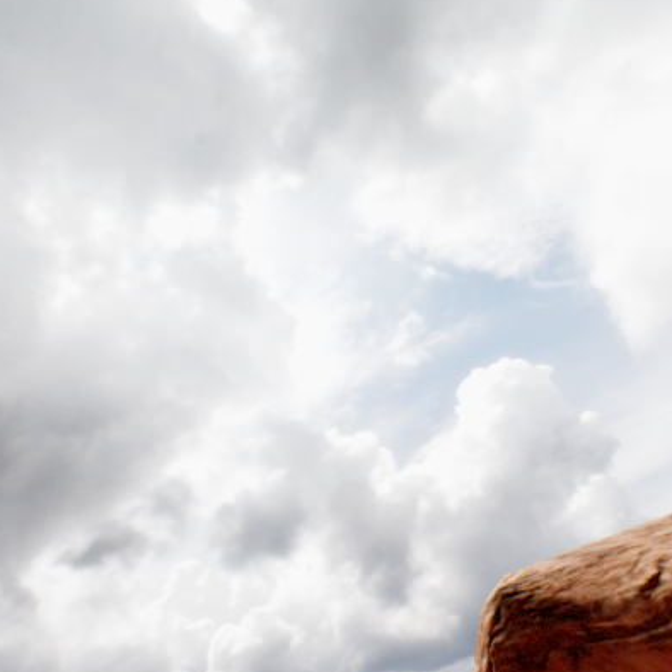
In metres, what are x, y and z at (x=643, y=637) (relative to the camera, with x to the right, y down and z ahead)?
(7.05, 6.96, 12.23)

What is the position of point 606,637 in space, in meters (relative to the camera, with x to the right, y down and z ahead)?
(6.38, 7.17, 12.61)

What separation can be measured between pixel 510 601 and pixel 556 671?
2046 millimetres

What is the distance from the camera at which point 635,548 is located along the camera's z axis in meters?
15.6

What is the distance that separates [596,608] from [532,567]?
3288mm

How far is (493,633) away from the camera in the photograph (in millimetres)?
14384

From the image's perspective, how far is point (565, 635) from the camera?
13.1m

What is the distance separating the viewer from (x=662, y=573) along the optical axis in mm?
13739

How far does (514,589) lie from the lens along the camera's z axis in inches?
589

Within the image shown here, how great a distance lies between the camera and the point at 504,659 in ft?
45.4

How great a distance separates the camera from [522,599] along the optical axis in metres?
14.5

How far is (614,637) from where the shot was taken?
41.1ft

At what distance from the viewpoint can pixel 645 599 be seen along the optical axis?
42.6ft

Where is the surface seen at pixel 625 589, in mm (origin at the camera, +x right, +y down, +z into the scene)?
(7327, 6491, 13564)
